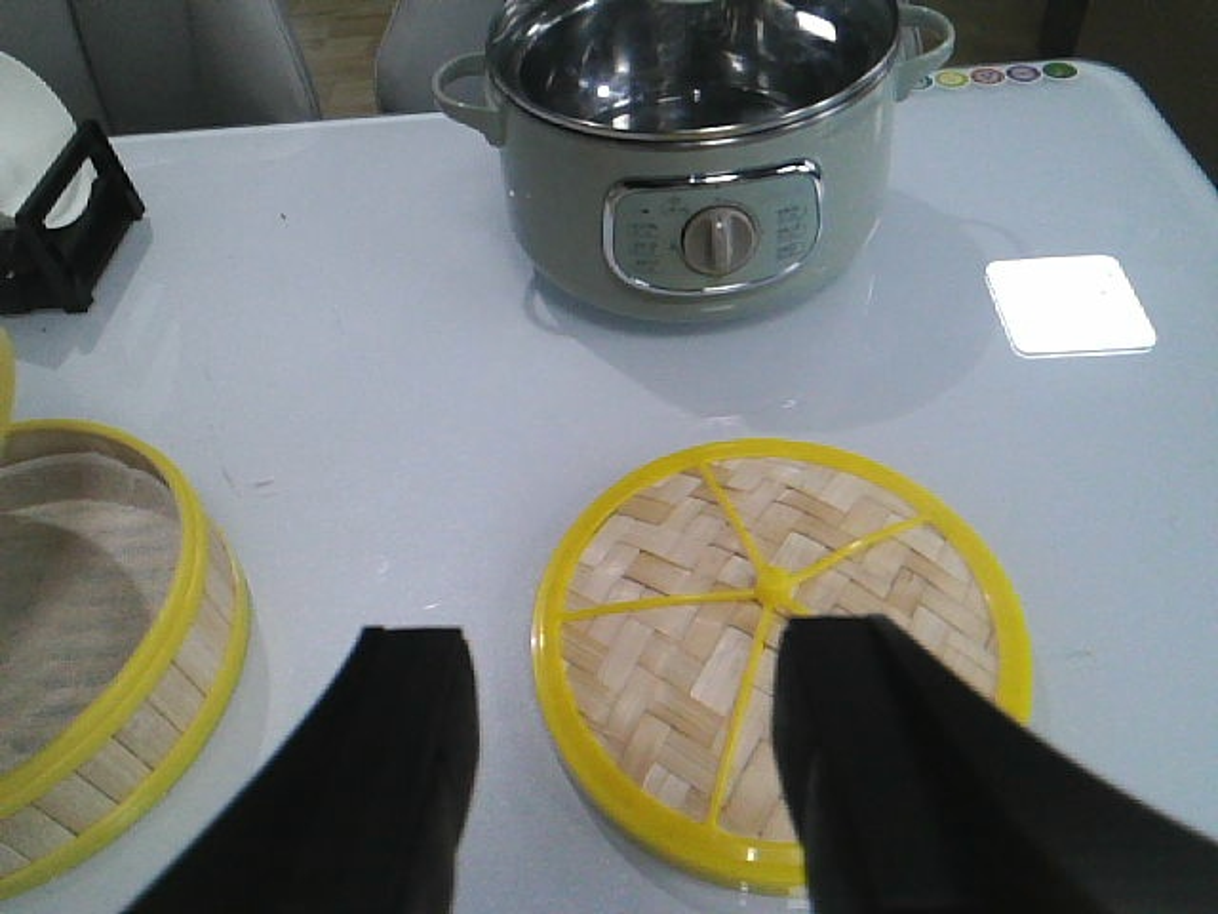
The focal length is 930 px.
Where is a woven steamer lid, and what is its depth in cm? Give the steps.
Position in the image: (674, 585)
Edge pixels: (579, 783), (945, 506)
Span in pixels = sqrt((945 - 579)^2 + (783 - 506)^2) = 459 px
True span ≈ 22.0 cm
Distance = focal length * true span / span in pixels = 930 * 22.0 / 459 = 44.6 cm
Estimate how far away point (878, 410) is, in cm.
53.6
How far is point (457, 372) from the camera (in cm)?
58.3
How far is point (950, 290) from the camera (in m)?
0.598
